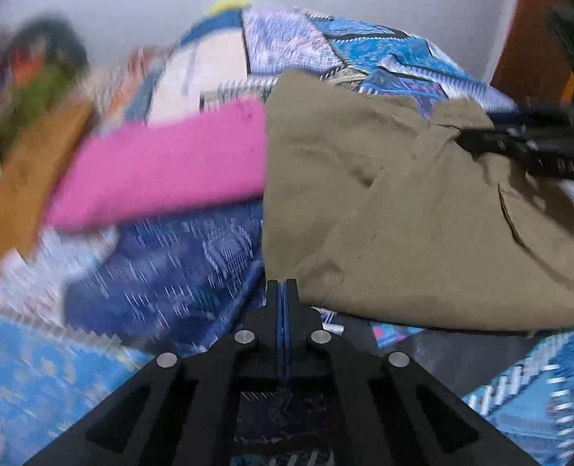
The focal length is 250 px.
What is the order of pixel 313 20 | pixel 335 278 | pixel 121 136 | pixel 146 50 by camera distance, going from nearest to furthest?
pixel 335 278 → pixel 121 136 → pixel 313 20 → pixel 146 50

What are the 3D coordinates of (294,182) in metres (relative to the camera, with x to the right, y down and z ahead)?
(0.004, -0.027, 0.132)

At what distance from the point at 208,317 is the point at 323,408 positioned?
0.250 feet

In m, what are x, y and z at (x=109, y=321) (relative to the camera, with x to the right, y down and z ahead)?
(-0.101, 0.052, 0.108)

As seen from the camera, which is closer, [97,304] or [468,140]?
[97,304]

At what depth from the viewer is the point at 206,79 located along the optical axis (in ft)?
1.087

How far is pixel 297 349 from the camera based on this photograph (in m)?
0.074

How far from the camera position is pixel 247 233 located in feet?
0.518

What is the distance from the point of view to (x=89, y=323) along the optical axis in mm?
104

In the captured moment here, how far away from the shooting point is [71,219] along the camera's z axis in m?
0.169

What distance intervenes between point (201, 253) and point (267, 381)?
3.91 inches

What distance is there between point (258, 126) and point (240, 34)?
336mm

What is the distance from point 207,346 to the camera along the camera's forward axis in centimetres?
12.0

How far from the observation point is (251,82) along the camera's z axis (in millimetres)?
328

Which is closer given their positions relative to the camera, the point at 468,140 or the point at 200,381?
the point at 200,381

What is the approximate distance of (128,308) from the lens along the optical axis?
11.6 centimetres

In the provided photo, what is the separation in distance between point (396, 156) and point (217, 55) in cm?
40.1

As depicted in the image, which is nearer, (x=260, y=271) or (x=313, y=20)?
(x=260, y=271)

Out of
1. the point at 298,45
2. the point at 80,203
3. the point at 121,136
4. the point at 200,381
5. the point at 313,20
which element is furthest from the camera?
the point at 313,20

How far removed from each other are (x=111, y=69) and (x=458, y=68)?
1015 millimetres

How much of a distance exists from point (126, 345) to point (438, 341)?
0.527ft

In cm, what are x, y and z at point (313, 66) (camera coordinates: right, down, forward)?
(4.7, -27.7, 34.6)

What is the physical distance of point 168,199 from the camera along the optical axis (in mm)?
185
